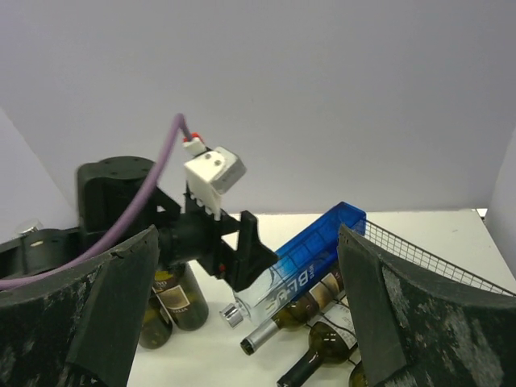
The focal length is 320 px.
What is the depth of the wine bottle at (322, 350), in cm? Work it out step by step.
Physical size ≈ 5.8 cm
Edge pixels: (309, 341), (340, 363)
Size in the image = √((340 − 309)² + (363 − 341)²) = 38 px
Distance = focal length × physical size ÷ size in the image = 320 × 5.8 ÷ 38 = 48.8 cm
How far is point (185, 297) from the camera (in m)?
0.575
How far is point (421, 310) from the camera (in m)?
0.070
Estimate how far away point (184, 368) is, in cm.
57.9
